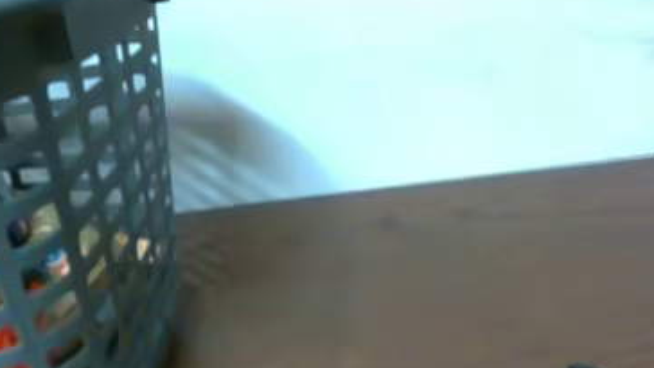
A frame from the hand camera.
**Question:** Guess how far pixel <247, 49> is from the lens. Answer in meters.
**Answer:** 0.592 m

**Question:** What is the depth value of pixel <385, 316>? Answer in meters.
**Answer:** 0.461 m

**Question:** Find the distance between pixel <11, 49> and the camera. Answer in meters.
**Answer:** 0.189 m

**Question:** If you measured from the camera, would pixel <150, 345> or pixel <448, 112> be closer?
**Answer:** Pixel <150, 345>

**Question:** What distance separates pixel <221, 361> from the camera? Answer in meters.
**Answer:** 0.423 m

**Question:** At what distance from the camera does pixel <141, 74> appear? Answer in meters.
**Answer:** 0.345 m

